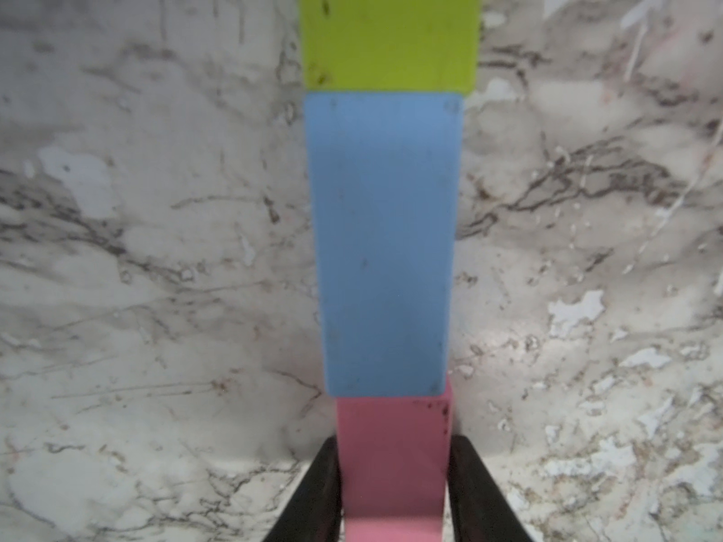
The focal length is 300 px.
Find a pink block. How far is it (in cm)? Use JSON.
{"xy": [393, 432], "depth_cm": 7.4}
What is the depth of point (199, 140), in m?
0.068
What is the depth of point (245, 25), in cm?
6.1
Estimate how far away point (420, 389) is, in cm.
7.0
